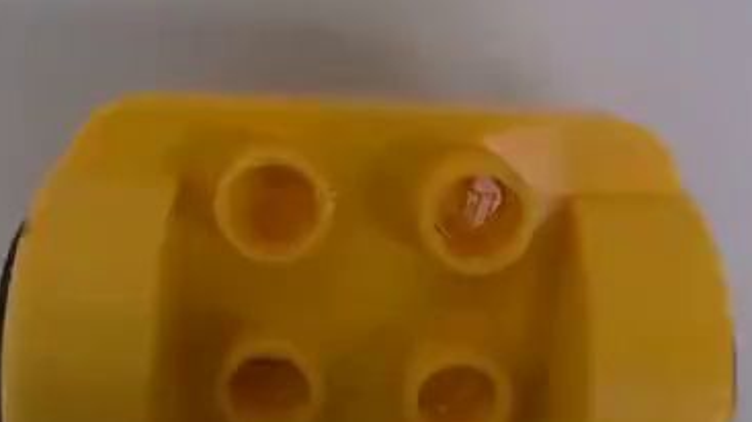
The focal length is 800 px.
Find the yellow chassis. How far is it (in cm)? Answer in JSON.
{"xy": [365, 300], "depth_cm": 6.6}
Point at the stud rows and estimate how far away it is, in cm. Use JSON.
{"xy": [269, 396], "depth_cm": 6.7}
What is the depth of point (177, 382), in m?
0.066
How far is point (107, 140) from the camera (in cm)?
6.5
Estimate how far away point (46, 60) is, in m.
0.092
